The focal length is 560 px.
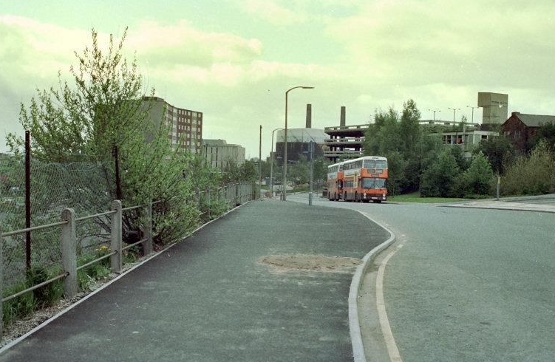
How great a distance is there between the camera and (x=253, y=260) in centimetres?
1137

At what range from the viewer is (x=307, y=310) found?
23.7 ft

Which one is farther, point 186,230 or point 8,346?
point 186,230

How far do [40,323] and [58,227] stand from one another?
10.1 ft

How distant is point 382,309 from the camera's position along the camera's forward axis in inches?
292

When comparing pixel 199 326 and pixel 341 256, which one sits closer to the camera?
pixel 199 326

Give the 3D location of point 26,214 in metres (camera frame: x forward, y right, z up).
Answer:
(7.63, -3.40, -0.46)

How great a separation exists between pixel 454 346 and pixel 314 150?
32.7 metres

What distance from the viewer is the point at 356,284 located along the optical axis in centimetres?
892

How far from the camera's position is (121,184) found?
11.5 meters

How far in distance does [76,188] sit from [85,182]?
278 millimetres

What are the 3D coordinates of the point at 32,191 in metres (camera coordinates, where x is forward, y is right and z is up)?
(9.18, -3.99, -0.18)

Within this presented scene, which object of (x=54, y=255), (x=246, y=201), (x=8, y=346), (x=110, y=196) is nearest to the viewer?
(x=8, y=346)

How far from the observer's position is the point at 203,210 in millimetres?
20642

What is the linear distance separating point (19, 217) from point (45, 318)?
2.47 meters

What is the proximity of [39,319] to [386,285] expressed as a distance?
5.30m

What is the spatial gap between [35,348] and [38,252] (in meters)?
3.39

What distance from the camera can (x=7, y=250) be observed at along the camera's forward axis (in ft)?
27.2

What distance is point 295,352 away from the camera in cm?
552

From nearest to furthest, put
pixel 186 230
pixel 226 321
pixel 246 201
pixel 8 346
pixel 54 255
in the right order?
1. pixel 8 346
2. pixel 226 321
3. pixel 54 255
4. pixel 186 230
5. pixel 246 201

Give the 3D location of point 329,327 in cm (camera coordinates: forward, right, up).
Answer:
(642, 60, -170)

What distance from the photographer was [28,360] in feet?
17.1

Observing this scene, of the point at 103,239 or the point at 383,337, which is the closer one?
the point at 383,337
